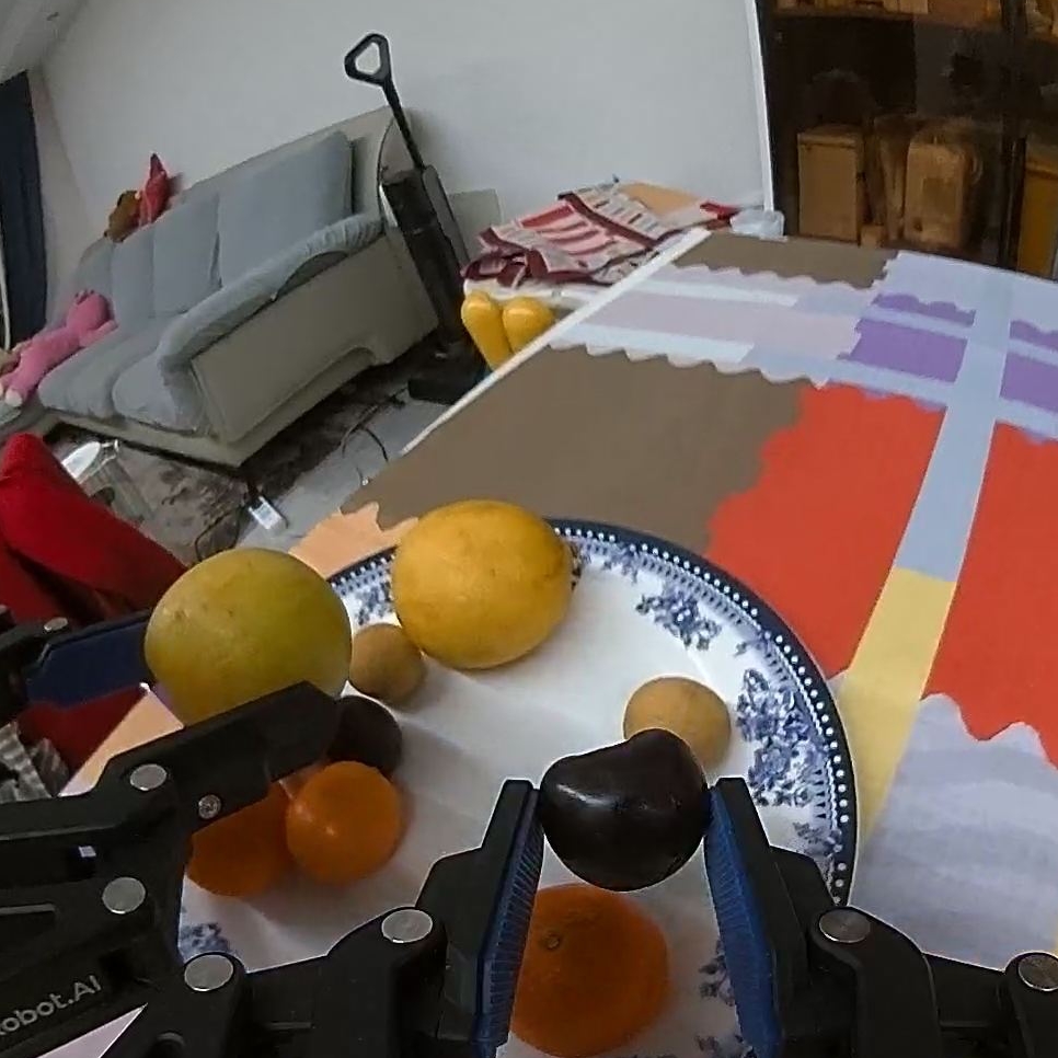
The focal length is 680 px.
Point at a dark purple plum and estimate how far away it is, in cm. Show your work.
Pixel: (623, 821)
Edges: (548, 842), (709, 787)
Apparent size = sqrt((709 - 548)^2 + (842 - 787)^2) = 170 px
Actual size: about 2.8 cm
Distance from the camera = focal length * actual size / apparent size = 680 * 2.8 / 170 = 11.2 cm
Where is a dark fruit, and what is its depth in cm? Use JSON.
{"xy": [366, 734], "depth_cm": 18.2}
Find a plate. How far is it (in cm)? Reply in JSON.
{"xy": [815, 728], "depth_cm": 17.2}
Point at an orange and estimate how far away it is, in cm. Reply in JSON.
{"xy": [589, 969], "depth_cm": 12.0}
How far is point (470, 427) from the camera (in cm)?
32.5
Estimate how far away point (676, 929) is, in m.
0.148
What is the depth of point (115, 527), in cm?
33.6
